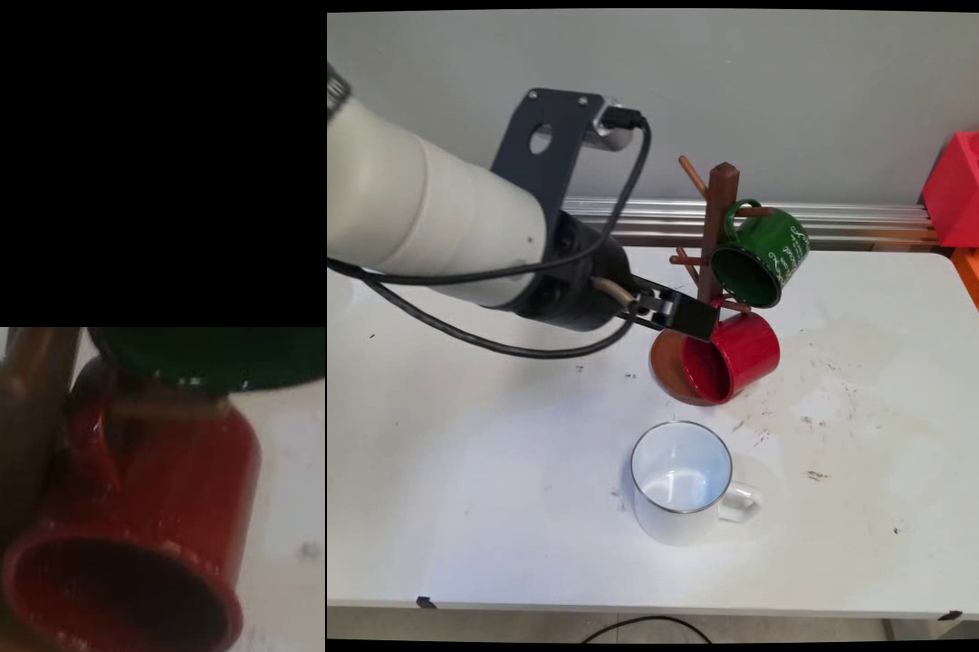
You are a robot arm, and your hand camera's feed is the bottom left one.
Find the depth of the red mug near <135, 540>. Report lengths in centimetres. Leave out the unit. 34.4
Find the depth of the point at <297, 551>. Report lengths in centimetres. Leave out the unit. 50.8
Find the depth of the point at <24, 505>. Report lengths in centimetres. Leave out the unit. 39.5
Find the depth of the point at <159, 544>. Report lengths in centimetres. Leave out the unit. 34.4
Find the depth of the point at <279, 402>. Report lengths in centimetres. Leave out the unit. 55.4
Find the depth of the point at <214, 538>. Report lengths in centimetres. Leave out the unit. 36.1
